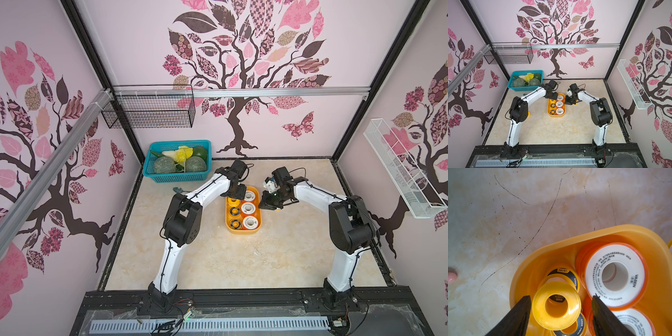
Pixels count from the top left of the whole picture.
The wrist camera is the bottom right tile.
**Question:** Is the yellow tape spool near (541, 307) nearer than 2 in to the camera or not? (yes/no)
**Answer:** No

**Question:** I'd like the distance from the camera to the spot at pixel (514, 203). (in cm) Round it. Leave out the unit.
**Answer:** 14

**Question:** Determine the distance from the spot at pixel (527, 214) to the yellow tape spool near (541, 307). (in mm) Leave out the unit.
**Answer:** 118

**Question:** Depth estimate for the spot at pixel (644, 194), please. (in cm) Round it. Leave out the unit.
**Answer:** 14

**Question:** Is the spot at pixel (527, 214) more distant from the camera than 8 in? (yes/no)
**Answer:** No

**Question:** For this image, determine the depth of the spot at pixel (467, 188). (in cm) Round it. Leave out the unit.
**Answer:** 13

